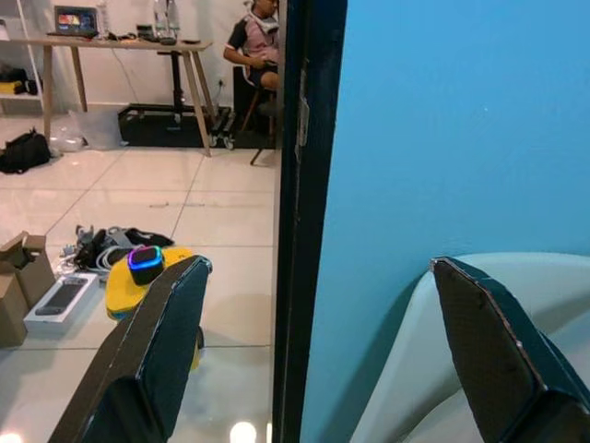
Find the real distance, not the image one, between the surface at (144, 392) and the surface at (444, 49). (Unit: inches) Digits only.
11.4
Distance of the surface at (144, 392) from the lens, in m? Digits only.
0.068
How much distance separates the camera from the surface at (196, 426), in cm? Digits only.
90.3
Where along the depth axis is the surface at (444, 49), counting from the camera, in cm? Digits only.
27.2
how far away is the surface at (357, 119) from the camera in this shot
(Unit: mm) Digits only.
293
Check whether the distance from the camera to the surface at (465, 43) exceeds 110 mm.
Yes.
